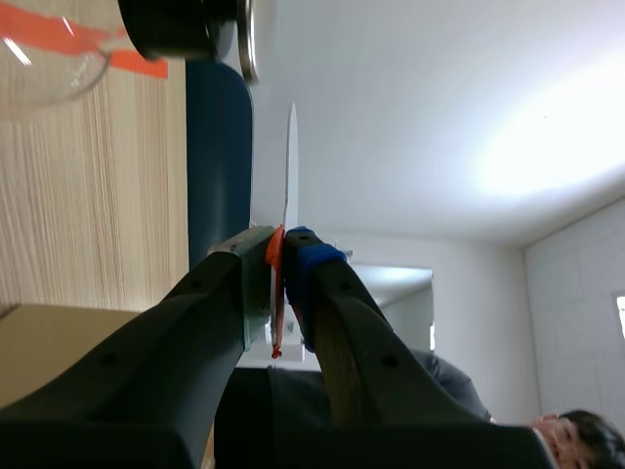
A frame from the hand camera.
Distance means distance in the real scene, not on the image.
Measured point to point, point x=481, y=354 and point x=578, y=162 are 1.44 m apart.
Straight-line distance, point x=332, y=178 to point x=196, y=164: 1.48 m.
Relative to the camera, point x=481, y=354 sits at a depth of 2.57 m.
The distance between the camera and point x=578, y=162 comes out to 1.68 m.
